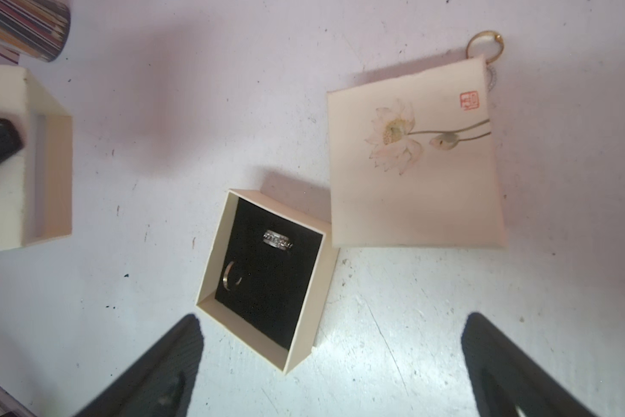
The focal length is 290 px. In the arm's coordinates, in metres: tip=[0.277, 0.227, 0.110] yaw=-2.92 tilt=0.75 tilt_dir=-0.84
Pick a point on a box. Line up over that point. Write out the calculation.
Box: pixel (272, 317)
Spot straight below the gripper: (401, 277)
Offset right in the image ~ -0.089 m
Offset up in the image ~ -0.030 m
Image right, in the arm's axes = (cos(yaw), sin(yaw)) = (cos(-2.92), sin(-2.92)) = (-0.976, -0.220)
Image up, in the arm's axes = (-sin(yaw), cos(yaw)) = (0.220, -0.976)
Move = offset right * image right + offset up * image up = -0.089 * (-0.976, -0.220) + (-0.030) * (0.220, -0.976) = (0.080, 0.049) m
Goal = tip + move = (0.277, 0.227) + (0.080, 0.049) = (0.357, 0.276) m
Length of the move = sqrt(0.080**2 + 0.049**2) = 0.094 m
Already lined up (within 0.02 m)? 0.094 >= 0.02, so no
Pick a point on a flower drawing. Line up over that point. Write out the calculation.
Flower drawing: pixel (397, 151)
Spot straight below the gripper: (401, 277)
Offset right in the image ~ 0.009 m
Offset up in the image ~ 0.069 m
Image right, in the arm's axes = (cos(yaw), sin(yaw)) = (cos(-2.92), sin(-2.92)) = (-0.976, -0.220)
Image up, in the arm's axes = (-sin(yaw), cos(yaw)) = (0.220, -0.976)
Move = offset right * image right + offset up * image up = 0.009 * (-0.976, -0.220) + 0.069 * (0.220, -0.976) = (0.006, -0.069) m
Goal = tip + move = (0.277, 0.227) + (0.006, -0.069) = (0.283, 0.158) m
Length of the move = sqrt(0.006**2 + (-0.069)**2) = 0.069 m
Already lined up (within 0.02 m)? 0.069 >= 0.02, so no
